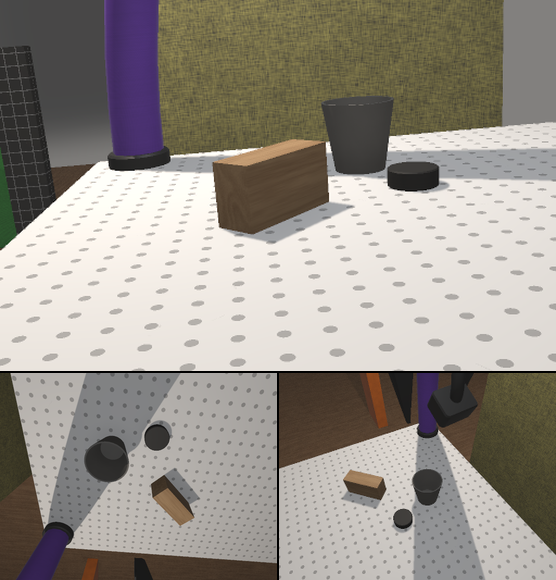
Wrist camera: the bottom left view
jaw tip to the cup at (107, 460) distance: 32.6 centimetres
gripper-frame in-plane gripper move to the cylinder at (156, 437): Right 9.9 centimetres and up 4.3 centimetres
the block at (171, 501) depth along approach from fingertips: 28.1 centimetres
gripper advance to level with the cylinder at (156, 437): 30.0 centimetres
